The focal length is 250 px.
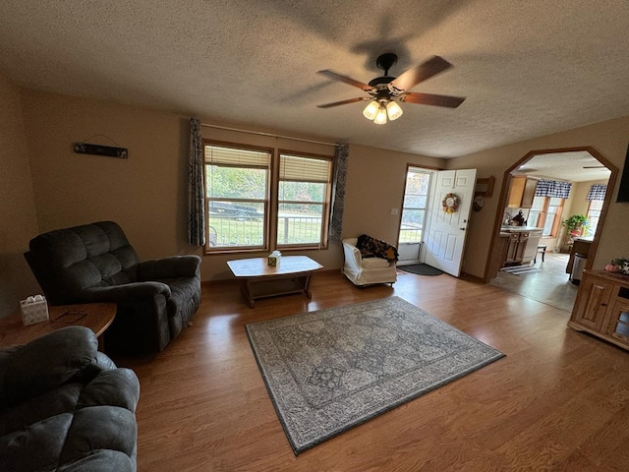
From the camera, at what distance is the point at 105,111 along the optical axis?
8.66ft

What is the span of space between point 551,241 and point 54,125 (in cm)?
1061

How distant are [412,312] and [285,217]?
2216 mm

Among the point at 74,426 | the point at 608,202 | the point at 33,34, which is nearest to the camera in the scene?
the point at 74,426

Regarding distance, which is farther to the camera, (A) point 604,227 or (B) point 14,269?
(A) point 604,227

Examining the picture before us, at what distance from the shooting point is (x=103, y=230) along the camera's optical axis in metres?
2.31

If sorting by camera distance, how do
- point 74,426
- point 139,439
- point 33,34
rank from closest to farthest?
point 74,426, point 139,439, point 33,34

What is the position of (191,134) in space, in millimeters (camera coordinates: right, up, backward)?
(-1462, 1205, -2926)

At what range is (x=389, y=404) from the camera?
1.70 meters

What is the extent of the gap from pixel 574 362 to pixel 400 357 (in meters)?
1.62

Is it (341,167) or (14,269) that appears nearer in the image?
(14,269)

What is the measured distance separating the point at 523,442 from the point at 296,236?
10.6ft

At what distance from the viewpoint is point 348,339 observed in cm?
241

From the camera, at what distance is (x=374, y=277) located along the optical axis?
3.72 metres

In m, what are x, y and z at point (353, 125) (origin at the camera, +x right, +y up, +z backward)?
(0.52, 1.48, -3.30)

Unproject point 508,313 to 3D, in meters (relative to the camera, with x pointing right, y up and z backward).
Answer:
(2.48, -0.98, -3.15)

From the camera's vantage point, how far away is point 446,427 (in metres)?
1.56

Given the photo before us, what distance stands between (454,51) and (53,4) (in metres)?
2.64

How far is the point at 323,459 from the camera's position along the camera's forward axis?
133 cm

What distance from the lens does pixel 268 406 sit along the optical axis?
5.40ft

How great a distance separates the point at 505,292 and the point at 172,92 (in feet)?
17.0

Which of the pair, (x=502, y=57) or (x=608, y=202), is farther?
(x=608, y=202)

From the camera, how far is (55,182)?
2.56 meters
